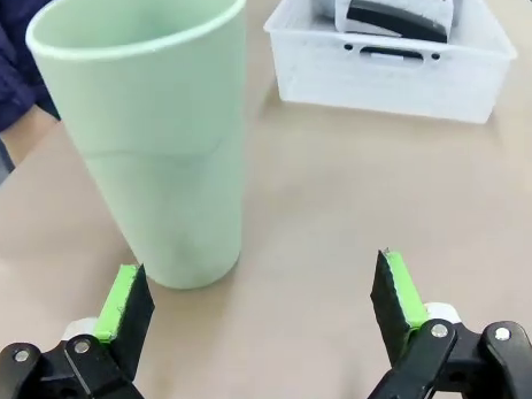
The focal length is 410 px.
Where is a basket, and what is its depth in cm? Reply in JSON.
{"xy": [452, 79], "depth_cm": 29.1}
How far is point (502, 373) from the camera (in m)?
0.073
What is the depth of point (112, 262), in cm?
24.8
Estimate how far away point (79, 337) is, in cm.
9.7
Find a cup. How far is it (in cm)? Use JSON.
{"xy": [140, 51], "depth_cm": 11.6}
